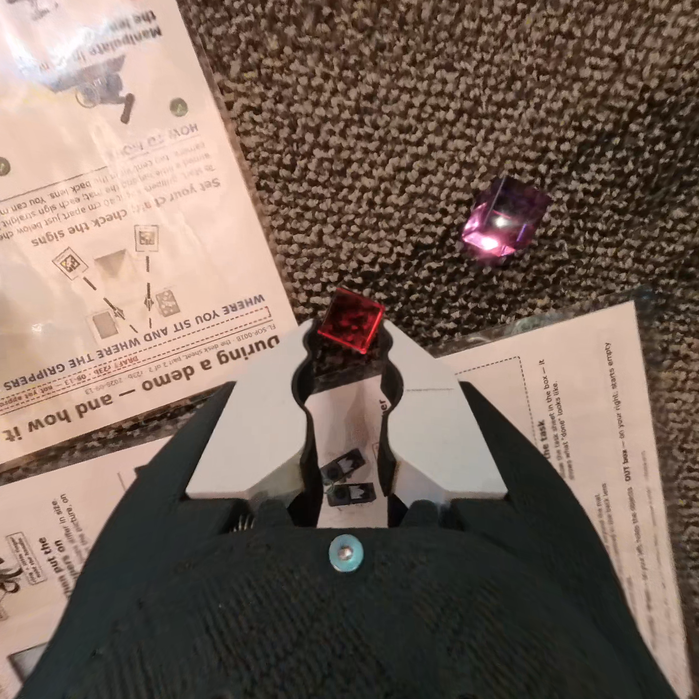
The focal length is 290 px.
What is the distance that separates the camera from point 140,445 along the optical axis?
156 mm

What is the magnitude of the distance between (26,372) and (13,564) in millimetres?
104

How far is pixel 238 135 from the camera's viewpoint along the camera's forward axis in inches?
5.69

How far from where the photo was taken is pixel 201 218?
0.147 meters

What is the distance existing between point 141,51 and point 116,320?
0.127 meters

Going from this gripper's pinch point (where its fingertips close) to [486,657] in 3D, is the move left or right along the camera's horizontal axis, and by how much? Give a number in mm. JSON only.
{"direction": "right", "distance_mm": 19}

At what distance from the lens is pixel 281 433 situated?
7.7cm

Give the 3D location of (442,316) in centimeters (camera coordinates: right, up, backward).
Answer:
(5.1, 1.8, -16.2)

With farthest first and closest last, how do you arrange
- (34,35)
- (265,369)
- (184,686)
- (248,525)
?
(34,35) → (265,369) → (248,525) → (184,686)

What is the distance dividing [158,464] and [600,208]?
229 mm

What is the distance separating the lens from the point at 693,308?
0.171 m

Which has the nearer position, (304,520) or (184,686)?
(184,686)

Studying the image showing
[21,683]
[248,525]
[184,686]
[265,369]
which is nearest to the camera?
[184,686]

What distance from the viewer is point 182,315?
0.497 feet

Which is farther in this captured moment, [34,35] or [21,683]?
[21,683]

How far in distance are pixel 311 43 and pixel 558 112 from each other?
13.0cm

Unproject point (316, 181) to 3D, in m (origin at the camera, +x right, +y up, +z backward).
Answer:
(-0.017, 0.086, -0.149)

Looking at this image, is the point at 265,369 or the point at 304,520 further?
the point at 304,520

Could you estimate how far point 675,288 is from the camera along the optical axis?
0.555 ft

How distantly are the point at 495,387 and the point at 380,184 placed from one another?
0.419ft

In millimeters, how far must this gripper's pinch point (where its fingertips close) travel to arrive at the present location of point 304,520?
112

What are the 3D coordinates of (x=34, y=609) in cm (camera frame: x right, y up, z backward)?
(-17.3, -14.2, -16.0)

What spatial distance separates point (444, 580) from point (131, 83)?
8.68 inches

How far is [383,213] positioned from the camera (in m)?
0.153

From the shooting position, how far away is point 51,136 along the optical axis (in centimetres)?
13.8

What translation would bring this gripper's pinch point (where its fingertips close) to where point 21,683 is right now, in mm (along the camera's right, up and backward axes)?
(-184, -202, -12)

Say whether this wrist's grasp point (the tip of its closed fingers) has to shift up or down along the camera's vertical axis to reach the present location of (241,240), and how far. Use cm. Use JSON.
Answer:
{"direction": "up", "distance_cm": 4.2}
